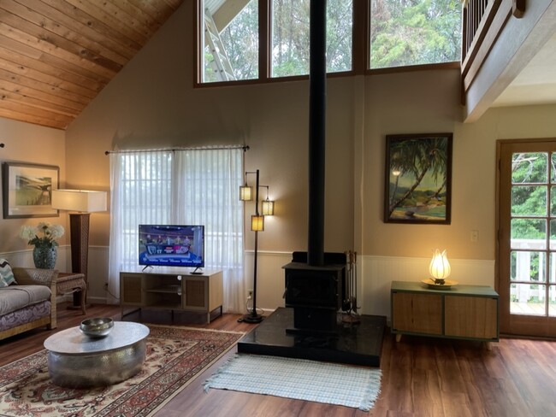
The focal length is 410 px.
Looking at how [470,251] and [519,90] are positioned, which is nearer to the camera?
[519,90]

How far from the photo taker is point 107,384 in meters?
3.01

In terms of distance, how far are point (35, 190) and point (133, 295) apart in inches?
77.1

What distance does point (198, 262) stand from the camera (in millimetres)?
4816

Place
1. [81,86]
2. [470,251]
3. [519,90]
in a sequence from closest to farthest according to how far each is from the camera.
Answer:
[519,90] < [470,251] < [81,86]

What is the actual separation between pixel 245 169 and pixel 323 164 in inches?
53.2

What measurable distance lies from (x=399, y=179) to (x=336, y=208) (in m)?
0.77

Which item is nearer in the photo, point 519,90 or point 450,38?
point 519,90

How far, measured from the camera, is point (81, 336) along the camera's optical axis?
323cm

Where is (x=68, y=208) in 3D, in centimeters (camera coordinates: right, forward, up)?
(-257, 502, 1)

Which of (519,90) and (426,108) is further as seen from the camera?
(426,108)

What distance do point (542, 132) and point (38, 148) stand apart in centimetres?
597

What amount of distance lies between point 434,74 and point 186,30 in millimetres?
3090

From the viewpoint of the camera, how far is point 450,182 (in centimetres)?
439

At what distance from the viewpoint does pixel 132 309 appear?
5.24 metres

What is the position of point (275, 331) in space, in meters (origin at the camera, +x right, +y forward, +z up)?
(-0.02, 3.99, -1.20)

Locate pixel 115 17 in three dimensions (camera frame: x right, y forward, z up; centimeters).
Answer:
(-185, 468, 218)

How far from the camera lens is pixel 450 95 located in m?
4.39

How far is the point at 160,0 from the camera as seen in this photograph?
194 inches

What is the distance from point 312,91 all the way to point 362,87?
100 cm

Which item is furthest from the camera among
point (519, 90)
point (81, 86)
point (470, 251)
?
point (81, 86)

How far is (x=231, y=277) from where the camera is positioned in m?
5.04

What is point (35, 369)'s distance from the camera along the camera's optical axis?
3.34 metres
